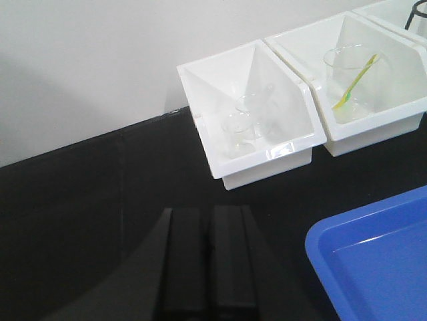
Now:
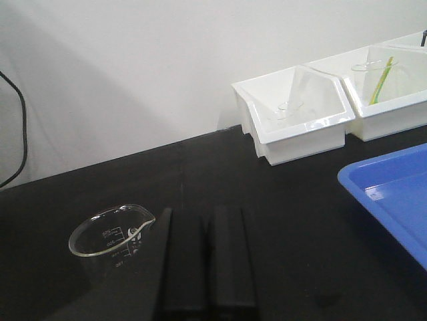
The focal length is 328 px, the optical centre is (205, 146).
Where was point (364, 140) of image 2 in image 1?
[334, 155]
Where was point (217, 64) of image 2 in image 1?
[158, 36]
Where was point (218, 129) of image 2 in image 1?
[166, 112]
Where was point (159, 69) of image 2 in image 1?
[81, 46]
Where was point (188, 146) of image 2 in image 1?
[130, 141]
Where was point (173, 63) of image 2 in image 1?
[100, 38]
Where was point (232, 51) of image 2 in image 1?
[176, 18]
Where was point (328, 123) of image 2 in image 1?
[294, 148]
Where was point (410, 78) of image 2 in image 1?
[392, 74]
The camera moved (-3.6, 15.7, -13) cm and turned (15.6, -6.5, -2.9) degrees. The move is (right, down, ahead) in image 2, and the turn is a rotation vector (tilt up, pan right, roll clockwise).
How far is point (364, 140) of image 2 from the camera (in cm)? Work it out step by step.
Match in image 1: (334, 155)
Lens distortion: small
Corrected for the turn = (334, 155) rotated by (-15.6, 6.5, 2.9) degrees = (384, 259)
Shift in y = 259 - 140 = 119 px
Pixels from centre = 259 - 146 = 113 px
Depth = (focal length × move down - pixels from centre × move ahead) / shift = (328 × 15.7 - 113 × (-13)) / 119 = (5149.6 - (-1469)) / 119 = 6618.6 / 119 = 55.6 cm
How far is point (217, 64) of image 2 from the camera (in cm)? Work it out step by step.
Match in image 1: (158, 36)
Lens distortion: small
Corrected for the turn = (158, 36) rotated by (-15.6, 6.5, 2.9) degrees = (200, 129)
Shift in y = 129 - 64 = 65 px
Pixels from centre = 129 - 146 = -17 px
Depth = (focal length × move down - pixels from centre × move ahead) / shift = (328 × 15.7 - (-17) × (-13)) / 65 = (5149.6 - 221) / 65 = 4928.6 / 65 = 75.8 cm
